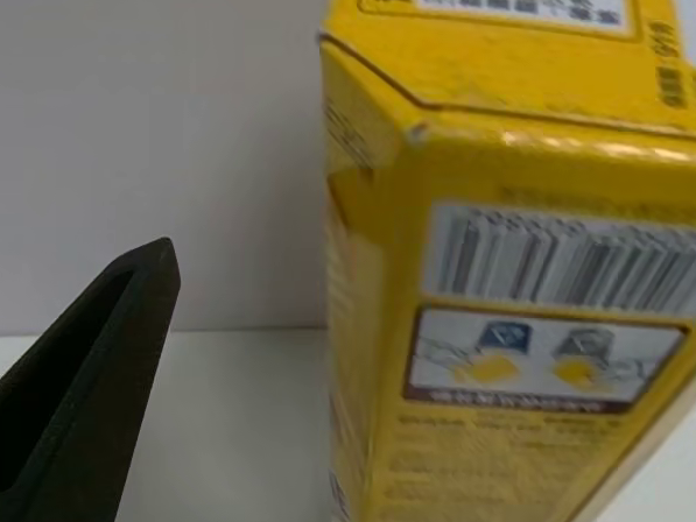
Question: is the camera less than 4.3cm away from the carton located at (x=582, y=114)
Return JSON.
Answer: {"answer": false}

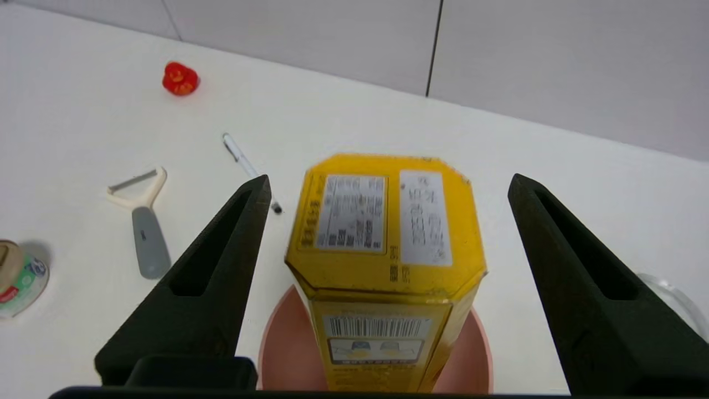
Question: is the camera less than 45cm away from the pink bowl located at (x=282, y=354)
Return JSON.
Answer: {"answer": true}

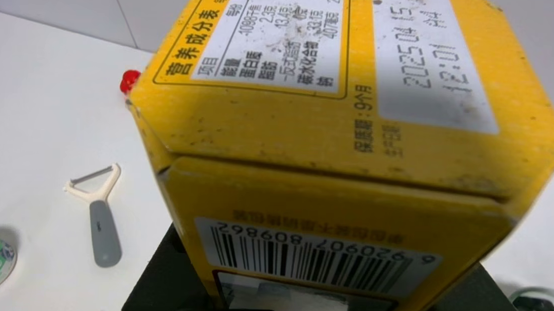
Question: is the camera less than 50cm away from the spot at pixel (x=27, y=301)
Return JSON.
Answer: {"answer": true}

